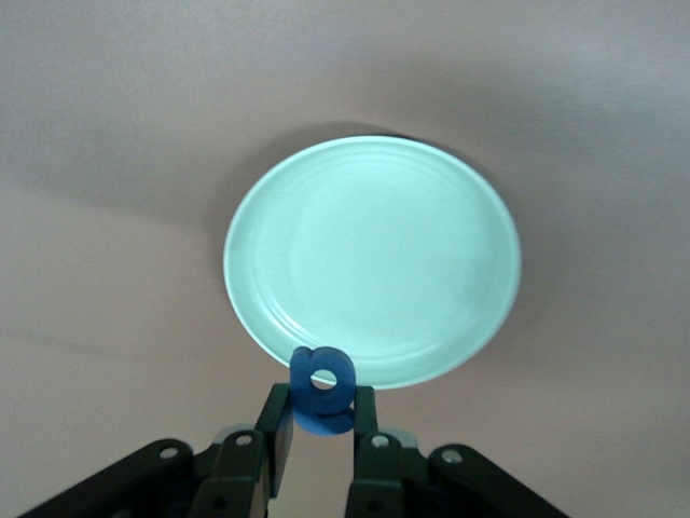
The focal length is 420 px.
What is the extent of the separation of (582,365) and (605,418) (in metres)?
0.075

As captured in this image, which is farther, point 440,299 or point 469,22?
point 440,299

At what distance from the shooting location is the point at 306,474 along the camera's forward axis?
440mm

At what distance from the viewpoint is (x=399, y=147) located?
0.248m

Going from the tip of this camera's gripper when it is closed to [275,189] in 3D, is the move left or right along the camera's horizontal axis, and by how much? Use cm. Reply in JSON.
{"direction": "left", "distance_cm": 3.7}

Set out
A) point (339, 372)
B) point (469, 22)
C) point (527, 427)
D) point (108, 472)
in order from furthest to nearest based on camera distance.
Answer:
point (527, 427)
point (469, 22)
point (339, 372)
point (108, 472)

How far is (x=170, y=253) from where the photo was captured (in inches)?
12.33

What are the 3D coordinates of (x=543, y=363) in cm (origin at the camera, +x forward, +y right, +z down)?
(35.3, 16.6, 8.4)

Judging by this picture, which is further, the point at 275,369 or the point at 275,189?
the point at 275,369

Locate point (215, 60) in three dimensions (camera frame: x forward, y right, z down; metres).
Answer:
(0.247, -0.079, -0.121)

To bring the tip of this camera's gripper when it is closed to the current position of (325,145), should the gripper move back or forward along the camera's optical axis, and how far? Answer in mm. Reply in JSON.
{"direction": "forward", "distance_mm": 77}

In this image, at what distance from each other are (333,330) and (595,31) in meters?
0.259

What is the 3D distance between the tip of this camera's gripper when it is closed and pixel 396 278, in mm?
162

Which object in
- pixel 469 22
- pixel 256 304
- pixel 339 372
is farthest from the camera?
pixel 256 304

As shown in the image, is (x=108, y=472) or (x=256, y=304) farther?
(x=256, y=304)

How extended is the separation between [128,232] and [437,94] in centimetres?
23.6

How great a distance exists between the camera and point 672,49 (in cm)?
23.6

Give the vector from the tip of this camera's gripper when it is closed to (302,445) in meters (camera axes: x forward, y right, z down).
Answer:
(0.253, -0.036, 0.119)

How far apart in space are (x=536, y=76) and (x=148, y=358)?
0.368 m

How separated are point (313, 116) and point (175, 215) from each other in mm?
123

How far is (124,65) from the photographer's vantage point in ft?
0.821

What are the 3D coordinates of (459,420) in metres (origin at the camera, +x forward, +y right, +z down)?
(0.391, 0.105, 0.147)

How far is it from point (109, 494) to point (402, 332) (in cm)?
26.0

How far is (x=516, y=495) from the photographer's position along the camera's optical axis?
9.4 cm

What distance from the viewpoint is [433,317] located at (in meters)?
0.325

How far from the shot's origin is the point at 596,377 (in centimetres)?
35.9

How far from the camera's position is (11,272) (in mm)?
328
